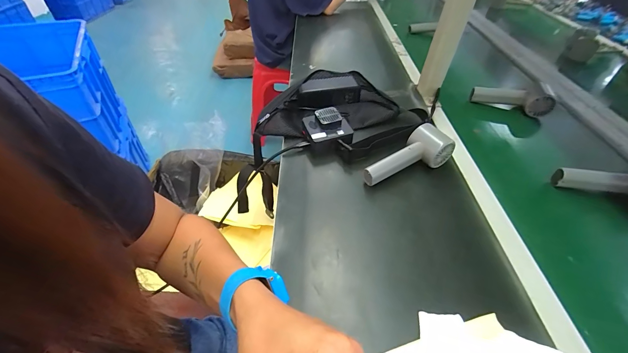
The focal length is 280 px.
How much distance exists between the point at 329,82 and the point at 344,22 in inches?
21.50

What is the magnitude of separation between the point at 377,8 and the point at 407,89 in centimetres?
67.7

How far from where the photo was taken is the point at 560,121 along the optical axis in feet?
1.923

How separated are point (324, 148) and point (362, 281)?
0.799 feet

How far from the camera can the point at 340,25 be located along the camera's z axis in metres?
0.982

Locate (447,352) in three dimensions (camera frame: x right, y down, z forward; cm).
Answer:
(13.6, 18.0, 28.5)

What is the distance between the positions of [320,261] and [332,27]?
885 mm

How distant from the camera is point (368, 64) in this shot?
2.527 feet

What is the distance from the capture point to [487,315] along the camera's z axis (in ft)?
1.007

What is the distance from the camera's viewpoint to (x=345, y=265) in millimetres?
362

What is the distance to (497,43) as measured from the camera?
872 millimetres

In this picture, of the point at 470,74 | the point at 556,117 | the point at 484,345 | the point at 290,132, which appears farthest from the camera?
the point at 470,74

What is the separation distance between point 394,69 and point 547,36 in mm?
897

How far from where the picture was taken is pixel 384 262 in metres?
0.360

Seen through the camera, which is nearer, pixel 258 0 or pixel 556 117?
pixel 556 117

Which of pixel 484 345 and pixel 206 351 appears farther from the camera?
pixel 206 351

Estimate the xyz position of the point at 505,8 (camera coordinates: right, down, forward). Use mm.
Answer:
(812, -713, 1183)

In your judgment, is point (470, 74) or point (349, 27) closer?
point (470, 74)

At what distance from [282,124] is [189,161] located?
454mm

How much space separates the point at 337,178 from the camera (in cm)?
47.4

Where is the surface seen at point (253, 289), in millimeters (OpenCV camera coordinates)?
(-47, 88, 218)

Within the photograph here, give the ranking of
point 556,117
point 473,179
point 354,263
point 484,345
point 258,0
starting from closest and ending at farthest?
point 484,345 → point 354,263 → point 473,179 → point 556,117 → point 258,0

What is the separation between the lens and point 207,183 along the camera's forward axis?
841 millimetres
